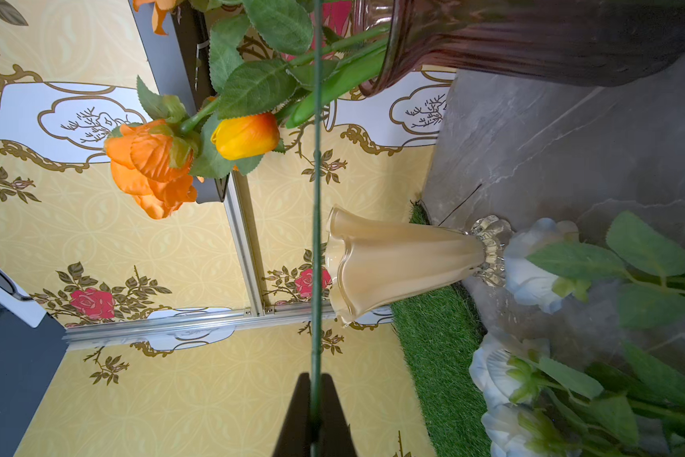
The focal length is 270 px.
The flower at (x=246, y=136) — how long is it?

Roughly 1.7 in

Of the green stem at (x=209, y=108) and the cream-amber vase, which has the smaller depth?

The green stem

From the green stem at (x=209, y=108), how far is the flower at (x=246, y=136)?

Roughly 2.0 in

